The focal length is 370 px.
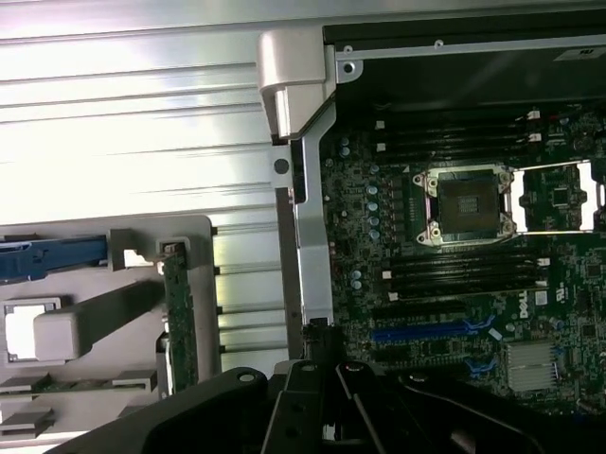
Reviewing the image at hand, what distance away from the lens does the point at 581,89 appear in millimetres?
322

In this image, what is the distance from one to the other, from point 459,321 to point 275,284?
0.596 feet

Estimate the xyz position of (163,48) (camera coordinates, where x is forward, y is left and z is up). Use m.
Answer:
(0.363, 0.136, 0.180)

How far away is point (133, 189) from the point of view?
0.369m

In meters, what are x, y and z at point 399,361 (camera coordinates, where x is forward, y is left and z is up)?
(0.358, -0.094, -0.126)

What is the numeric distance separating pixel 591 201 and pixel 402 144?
0.533ft

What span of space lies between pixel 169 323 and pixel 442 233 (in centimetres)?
25.4

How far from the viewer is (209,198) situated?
0.369m

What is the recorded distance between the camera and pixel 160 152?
1.207 ft

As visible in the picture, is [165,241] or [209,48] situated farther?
[209,48]

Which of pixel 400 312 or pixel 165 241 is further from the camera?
pixel 400 312

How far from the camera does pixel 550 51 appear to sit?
220 mm

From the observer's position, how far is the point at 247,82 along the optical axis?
0.364 metres

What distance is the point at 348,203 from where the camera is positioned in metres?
0.352

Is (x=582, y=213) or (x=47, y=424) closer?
(x=582, y=213)

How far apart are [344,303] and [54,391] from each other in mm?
281

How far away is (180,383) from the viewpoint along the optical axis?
0.303 meters

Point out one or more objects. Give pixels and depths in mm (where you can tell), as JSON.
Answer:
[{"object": "gpu", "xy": [178, 323], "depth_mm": 308}, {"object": "processor socket", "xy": [469, 202], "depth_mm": 352}, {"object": "grey holder tray", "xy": [194, 237]}]
